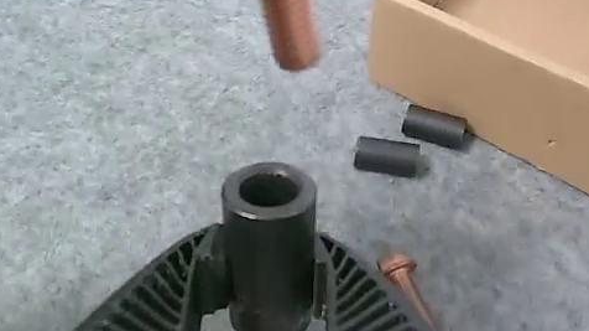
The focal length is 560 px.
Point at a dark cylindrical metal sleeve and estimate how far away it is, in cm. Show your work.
Pixel: (269, 196)
Edges: (224, 253), (313, 253)
Apparent size = 313 − 224 = 89 px
Actual size ≈ 1.9 cm
Distance from the camera = focal length × actual size / apparent size = 560 × 1.9 / 89 = 12.0 cm
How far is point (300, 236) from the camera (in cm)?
11.3
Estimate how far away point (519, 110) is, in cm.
29.5
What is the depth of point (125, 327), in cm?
9.3
